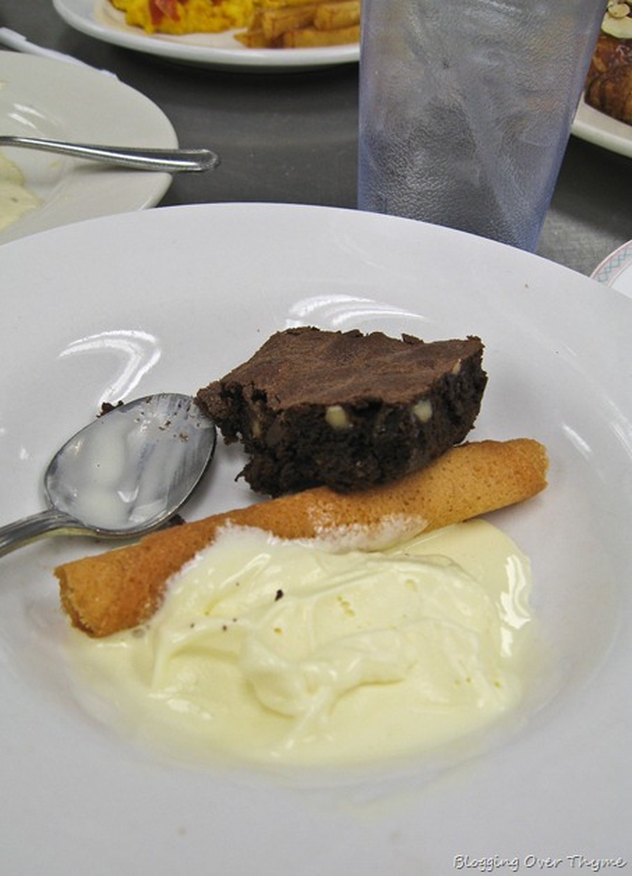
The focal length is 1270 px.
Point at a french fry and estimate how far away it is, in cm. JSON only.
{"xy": [320, 38], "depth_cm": 60.2}
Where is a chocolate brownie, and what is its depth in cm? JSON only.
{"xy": [345, 408], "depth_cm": 34.2}
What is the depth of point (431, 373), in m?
0.35
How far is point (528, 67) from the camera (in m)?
0.42
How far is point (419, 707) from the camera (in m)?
0.31
